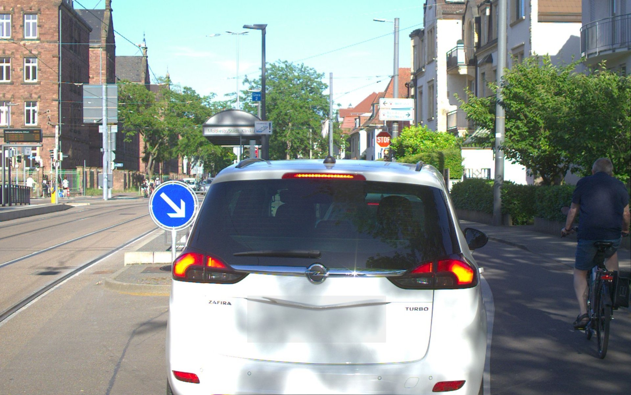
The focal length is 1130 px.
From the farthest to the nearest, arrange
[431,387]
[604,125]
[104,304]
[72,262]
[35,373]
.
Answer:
[604,125]
[72,262]
[104,304]
[35,373]
[431,387]

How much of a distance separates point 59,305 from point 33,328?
2.05 m

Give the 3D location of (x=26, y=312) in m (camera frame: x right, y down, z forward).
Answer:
(-3.27, 1.34, 12.81)

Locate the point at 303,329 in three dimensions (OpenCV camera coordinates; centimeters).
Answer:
(-5, 71, 594)

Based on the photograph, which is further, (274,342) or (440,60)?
(440,60)

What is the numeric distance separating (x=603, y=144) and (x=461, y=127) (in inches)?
1521

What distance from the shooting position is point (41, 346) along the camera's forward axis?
10232mm

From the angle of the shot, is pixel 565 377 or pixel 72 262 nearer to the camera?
pixel 565 377

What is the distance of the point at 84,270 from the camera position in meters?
18.7

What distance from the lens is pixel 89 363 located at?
9.29 metres

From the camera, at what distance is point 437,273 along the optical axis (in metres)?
5.89

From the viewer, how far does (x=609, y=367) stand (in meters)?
9.64

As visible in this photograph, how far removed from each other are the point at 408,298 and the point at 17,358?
4.87 meters

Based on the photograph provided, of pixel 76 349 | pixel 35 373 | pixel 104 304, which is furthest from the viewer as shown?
pixel 104 304

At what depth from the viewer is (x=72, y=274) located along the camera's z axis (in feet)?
57.9

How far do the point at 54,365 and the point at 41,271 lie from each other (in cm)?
919

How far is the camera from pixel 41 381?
8.45 metres

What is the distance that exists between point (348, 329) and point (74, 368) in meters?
3.87

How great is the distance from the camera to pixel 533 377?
9071 mm

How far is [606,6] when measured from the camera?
39.3 m

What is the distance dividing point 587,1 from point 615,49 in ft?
46.0

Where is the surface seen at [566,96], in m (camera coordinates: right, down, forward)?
(6.96, -2.63, 30.93)

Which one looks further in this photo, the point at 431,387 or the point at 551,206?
the point at 551,206
